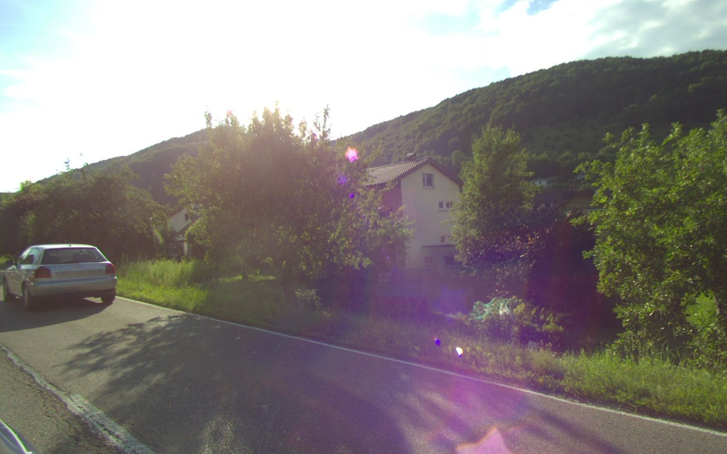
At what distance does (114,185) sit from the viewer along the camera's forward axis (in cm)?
2910

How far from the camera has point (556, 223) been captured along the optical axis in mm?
14732

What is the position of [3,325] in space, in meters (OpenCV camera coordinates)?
(-6.50, 1.72, 8.04)

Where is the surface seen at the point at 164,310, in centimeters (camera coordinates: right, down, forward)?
(-424, 174, 943)

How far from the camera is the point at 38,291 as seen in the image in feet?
28.6

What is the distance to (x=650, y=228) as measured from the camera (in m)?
6.96

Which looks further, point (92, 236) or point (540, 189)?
point (92, 236)

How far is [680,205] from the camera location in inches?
258

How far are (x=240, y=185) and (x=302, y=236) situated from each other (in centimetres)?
338

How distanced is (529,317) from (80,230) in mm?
25855

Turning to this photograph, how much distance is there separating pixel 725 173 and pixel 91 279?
10419 millimetres

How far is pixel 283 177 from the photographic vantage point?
37.0 feet

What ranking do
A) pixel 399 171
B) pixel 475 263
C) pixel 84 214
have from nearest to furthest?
pixel 475 263, pixel 84 214, pixel 399 171

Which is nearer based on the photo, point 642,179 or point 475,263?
point 642,179

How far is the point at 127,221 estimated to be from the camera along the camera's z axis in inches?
1088

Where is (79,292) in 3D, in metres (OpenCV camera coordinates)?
(-5.35, 1.21, 8.35)

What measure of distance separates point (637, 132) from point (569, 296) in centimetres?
869

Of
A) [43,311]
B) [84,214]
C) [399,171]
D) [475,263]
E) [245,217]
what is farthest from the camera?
[399,171]

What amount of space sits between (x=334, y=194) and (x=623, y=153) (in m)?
7.96

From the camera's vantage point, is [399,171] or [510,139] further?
[399,171]

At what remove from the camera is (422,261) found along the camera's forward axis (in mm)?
32843

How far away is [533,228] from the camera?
15759mm

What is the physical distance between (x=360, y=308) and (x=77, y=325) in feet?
37.9
